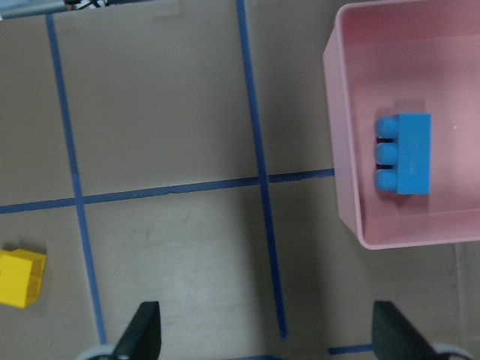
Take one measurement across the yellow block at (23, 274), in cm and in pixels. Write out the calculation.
True span: about 7.4 cm
Edge pixels: (23, 250), (23, 307)
Span in the image = 307 - 250 = 57 px
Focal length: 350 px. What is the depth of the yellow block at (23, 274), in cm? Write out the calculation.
Depth = focal length * true span / span in the image = 350 * 7.4 / 57 = 45.4 cm
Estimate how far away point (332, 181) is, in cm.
46.0
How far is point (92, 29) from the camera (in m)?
0.443
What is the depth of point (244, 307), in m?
0.475
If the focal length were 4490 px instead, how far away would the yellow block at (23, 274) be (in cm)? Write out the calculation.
Depth = focal length * true span / span in the image = 4490 * 7.4 / 57 = 582.9 cm
